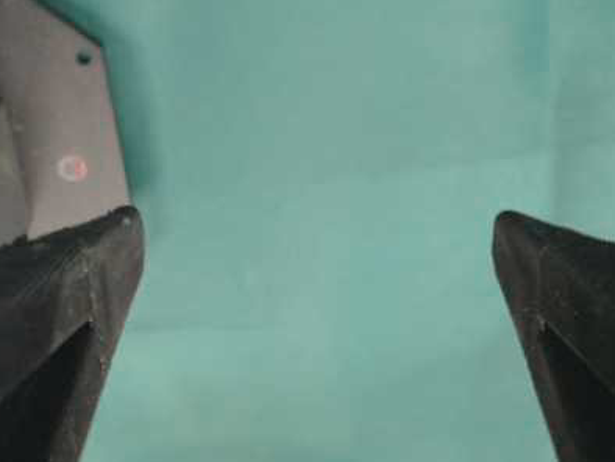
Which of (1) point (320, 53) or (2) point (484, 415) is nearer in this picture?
(1) point (320, 53)

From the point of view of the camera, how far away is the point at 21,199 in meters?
0.401

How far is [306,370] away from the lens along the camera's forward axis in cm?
46.8

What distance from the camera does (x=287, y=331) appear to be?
456 mm

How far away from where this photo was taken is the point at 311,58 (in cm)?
39.2

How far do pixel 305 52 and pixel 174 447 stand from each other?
0.208m

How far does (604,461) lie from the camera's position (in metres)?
0.129

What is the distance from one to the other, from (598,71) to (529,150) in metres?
0.043

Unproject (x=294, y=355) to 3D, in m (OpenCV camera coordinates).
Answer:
(-0.006, 0.057, 0.463)

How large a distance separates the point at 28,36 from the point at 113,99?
1.59 inches

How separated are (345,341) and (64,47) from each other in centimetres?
18.6

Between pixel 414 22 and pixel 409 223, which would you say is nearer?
pixel 414 22

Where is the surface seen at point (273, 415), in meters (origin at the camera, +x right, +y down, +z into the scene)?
(-0.016, 0.088, 0.480)

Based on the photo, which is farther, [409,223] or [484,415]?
[484,415]

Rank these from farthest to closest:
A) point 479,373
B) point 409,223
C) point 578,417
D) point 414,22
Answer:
point 479,373 > point 409,223 > point 414,22 > point 578,417

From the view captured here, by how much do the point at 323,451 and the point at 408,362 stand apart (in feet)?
0.213

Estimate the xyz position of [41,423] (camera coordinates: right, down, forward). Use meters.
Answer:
(-0.036, 0.026, 0.134)

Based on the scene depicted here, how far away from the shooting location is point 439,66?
0.398m

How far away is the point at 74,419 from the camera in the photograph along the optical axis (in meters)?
0.137

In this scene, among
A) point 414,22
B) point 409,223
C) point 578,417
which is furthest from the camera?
point 409,223

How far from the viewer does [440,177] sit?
1.388 feet

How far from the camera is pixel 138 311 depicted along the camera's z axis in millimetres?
444

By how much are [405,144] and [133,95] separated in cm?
11.3
